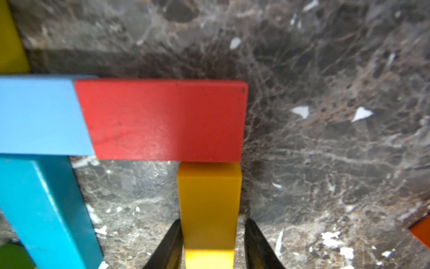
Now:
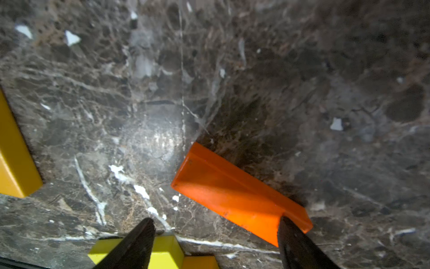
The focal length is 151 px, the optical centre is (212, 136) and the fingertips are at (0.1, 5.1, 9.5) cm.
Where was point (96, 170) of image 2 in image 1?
[302, 240]
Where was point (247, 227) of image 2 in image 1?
out of view
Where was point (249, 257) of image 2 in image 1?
out of view
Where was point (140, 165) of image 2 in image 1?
[364, 228]
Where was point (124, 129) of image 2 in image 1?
[368, 197]
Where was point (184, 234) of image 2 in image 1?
out of view
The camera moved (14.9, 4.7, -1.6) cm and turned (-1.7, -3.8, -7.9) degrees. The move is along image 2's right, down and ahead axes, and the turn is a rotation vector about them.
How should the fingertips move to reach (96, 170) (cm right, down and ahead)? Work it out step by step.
Match in image 1: (302, 240)
Lens distortion: small
Corrected for the turn = (302, 240) rotated by (1.7, 3.8, 7.9) degrees = (299, 250)
Disparity in x = 299 - 96 = 203 px
Pixels from centre = 299 - 212 = 87 px
Depth = (focal length * move right - pixels from centre * move ahead) / disparity = (151 * 14.9 - 87 * (-1.6)) / 203 = (2249.9 - (-139.2)) / 203 = 2389.1 / 203 = 11.8 cm
Right of the camera ~ -9.2 cm
Down from the camera ~ 2.4 cm
Offset = (right, down, depth) - fingertips = (-9.2, 2.4, 11.8) - (0.1, 5.1, 9.5) = (-9.3, -2.7, 2.3) cm
Would closing now pinch that exact spot? no
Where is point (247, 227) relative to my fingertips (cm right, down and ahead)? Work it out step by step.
Match in image 1: out of view, so can't triangulate
Estimated depth ~ 10.0 cm
Right of the camera ~ 2.3 cm
Down from the camera ~ 5.6 cm
Offset = (right, down, depth) - fingertips = (2.3, 5.6, 10.0) - (0.1, 5.1, 9.5) = (2.2, 0.5, 0.5) cm
Would closing now pinch that exact spot? maybe
